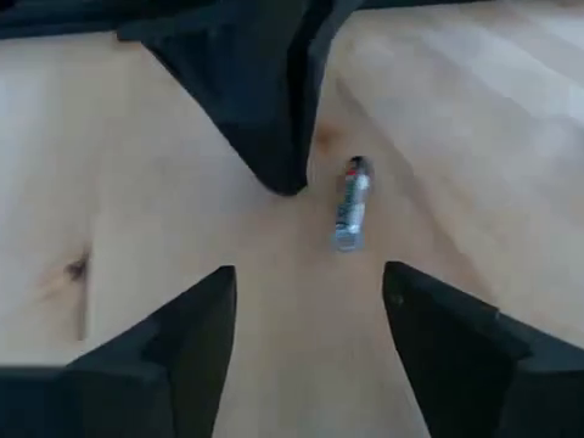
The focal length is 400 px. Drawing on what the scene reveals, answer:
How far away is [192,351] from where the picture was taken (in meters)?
0.066

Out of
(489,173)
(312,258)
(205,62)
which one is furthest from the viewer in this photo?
(489,173)

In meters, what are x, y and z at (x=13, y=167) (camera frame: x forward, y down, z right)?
(0.172, -0.023, -0.126)

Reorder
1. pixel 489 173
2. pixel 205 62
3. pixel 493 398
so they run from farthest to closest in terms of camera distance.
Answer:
pixel 489 173 → pixel 205 62 → pixel 493 398

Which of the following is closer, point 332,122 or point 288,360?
point 288,360

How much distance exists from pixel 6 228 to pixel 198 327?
0.121m

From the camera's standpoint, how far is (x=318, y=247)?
14.5 centimetres

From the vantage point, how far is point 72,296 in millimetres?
126

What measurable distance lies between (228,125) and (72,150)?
9.6 cm

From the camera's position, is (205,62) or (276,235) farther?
(276,235)

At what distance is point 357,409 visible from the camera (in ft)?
0.347

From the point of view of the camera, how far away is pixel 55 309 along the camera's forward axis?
122 mm

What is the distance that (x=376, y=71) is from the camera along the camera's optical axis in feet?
0.804

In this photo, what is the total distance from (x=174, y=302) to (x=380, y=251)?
0.086 meters

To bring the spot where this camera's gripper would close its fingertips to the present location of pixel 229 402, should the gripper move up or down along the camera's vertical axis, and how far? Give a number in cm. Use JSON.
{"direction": "down", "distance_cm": 3.0}

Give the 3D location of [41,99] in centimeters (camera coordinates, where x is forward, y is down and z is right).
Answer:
(21.3, -6.7, -13.9)

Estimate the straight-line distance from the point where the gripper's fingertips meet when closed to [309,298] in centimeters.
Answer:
2.2

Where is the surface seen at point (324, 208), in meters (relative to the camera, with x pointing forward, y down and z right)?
(0.158, -0.004, 0.013)

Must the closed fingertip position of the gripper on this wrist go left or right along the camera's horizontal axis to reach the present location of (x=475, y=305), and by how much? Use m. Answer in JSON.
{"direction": "right", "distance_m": 0.031}

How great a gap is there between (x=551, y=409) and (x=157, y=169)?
0.160m

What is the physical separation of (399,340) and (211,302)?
47mm

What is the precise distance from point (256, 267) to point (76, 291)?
0.198ft

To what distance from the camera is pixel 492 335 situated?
68mm

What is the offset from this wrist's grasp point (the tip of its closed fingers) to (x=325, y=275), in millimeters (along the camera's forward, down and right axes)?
(27, 0, 6)

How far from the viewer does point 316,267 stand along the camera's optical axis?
139mm

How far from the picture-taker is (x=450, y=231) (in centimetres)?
15.3

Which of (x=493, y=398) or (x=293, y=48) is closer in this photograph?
(x=493, y=398)
